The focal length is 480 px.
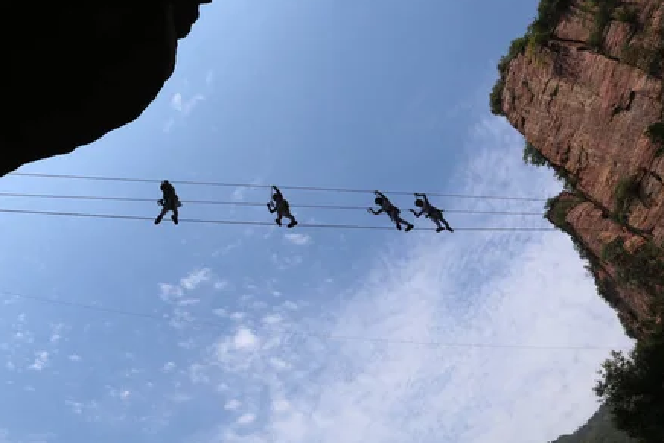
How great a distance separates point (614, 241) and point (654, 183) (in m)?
3.32

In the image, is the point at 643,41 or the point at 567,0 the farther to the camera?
the point at 567,0

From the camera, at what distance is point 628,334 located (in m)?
30.7

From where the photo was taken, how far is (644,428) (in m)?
17.5

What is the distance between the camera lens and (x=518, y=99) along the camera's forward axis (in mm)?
32372

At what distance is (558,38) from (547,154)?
661cm

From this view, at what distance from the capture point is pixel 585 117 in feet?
87.4

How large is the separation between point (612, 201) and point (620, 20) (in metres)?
8.83

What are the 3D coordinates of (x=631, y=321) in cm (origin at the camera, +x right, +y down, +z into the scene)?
(1683, 570, 2880)

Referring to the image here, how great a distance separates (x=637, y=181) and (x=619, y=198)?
1.09m

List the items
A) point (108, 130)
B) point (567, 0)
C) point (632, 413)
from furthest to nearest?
point (567, 0) > point (632, 413) > point (108, 130)

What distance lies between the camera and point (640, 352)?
62.0ft

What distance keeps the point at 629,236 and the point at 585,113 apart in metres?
6.88

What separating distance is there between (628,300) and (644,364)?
31.8 feet

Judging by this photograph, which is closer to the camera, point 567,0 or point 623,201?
point 623,201

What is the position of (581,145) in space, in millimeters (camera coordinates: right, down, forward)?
(13275, -4101, 27102)

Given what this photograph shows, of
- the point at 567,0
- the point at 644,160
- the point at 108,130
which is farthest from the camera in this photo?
the point at 567,0

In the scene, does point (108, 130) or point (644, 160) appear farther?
point (644, 160)

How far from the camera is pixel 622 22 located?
80.9 feet

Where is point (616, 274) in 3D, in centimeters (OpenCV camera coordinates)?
(1424, 269, 2562)

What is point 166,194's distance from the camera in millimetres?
17078

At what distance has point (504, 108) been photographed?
34.1 meters

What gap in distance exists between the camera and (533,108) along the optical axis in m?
30.8
